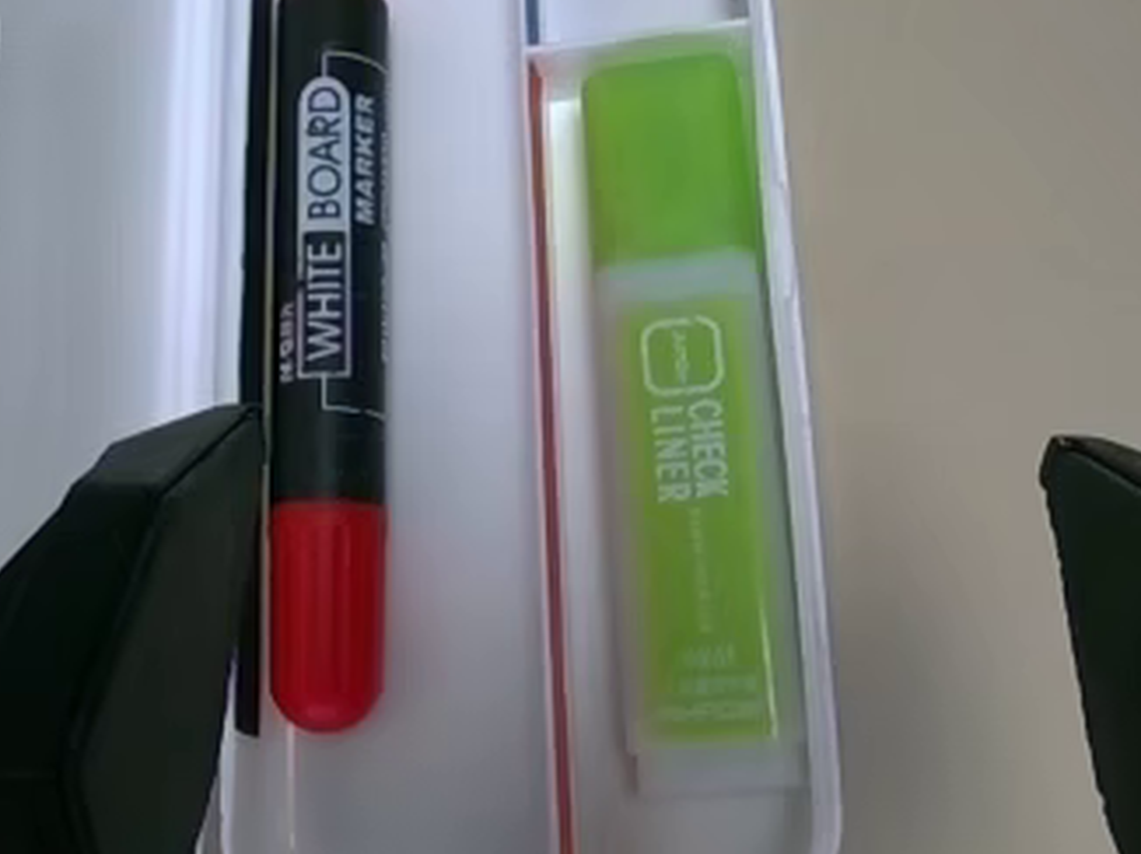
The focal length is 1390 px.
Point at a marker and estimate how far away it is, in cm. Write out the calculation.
Location: (330, 141)
Edge pixels: (275, 344), (387, 345)
Size in the image = sqrt((387 - 275)**2 + (345 - 344)**2) = 112 px
Actual size ~ 1.7 cm
Distance from the camera = focal length * actual size / size in the image = 1390 * 1.7 / 112 = 21.1 cm
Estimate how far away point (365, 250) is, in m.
0.215
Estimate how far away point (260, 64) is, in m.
0.238
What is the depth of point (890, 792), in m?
0.195
